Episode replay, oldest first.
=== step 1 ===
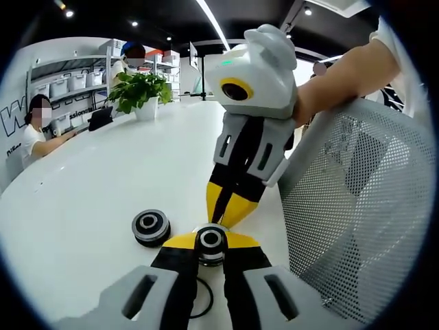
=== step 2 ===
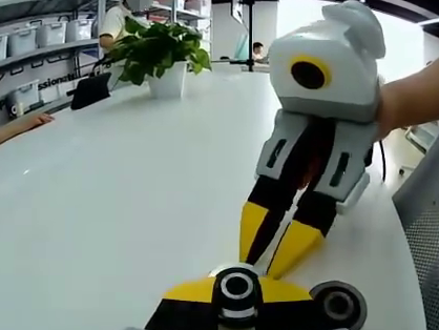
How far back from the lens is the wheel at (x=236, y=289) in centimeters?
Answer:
12.1
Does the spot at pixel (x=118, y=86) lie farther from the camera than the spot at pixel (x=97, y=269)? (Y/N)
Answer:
Y
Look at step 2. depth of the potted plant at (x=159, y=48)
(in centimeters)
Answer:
64.3
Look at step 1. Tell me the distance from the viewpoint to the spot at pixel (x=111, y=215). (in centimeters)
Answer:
15.4
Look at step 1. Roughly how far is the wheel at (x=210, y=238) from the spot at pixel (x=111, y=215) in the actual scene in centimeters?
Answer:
14.3
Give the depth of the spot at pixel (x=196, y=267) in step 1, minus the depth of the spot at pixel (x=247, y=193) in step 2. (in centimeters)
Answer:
-16.5
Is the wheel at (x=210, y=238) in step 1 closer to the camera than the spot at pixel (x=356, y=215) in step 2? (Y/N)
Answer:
Y
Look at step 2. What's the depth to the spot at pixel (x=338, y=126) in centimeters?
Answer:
14.4
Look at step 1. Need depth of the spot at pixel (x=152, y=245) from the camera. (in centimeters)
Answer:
12.1
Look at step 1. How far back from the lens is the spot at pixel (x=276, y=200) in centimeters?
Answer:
19.1
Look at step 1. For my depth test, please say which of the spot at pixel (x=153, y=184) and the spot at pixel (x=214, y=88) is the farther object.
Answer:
spot at pixel (x=153, y=184)
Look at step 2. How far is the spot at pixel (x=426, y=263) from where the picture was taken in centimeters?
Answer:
12.5
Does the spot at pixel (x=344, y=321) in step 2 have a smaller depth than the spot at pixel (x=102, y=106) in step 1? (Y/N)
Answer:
Y
